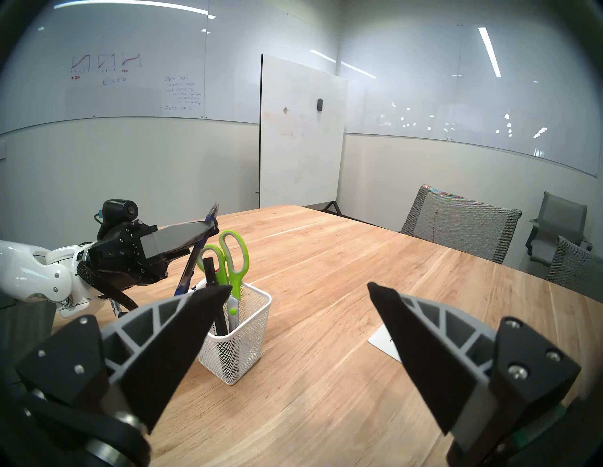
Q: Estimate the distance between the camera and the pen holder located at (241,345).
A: 27.6 cm
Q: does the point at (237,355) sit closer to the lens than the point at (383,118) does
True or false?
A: true
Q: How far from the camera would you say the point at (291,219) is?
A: 97.8 cm
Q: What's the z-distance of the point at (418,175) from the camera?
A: 238.4 cm
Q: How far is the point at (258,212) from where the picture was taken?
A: 104.4 cm
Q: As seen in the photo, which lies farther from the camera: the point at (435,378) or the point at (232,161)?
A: the point at (232,161)
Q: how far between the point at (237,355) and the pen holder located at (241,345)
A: 1.3 cm
